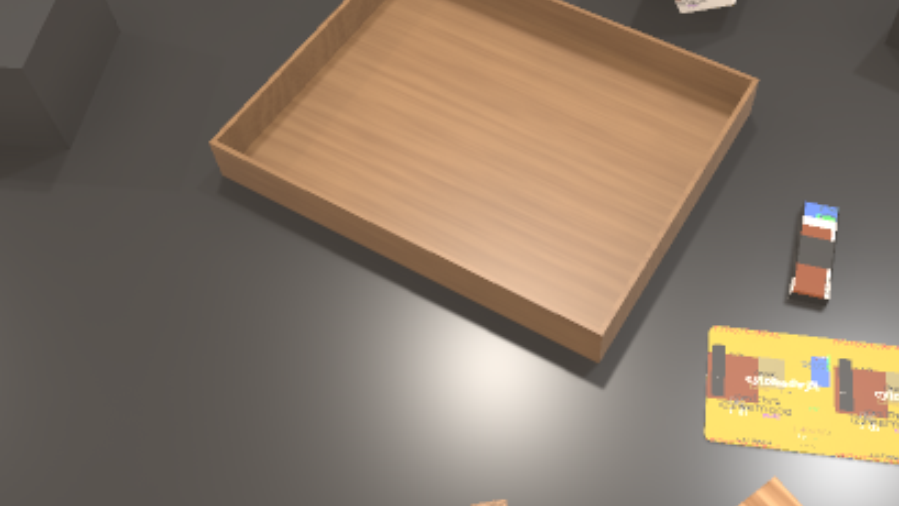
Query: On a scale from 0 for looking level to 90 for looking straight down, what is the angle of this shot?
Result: 56 degrees
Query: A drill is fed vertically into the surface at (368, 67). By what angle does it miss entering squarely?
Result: 0 degrees
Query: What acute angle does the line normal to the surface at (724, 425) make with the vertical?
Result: 0 degrees
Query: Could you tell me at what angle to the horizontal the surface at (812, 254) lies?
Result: 0 degrees
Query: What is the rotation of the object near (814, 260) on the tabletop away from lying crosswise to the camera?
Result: 73 degrees
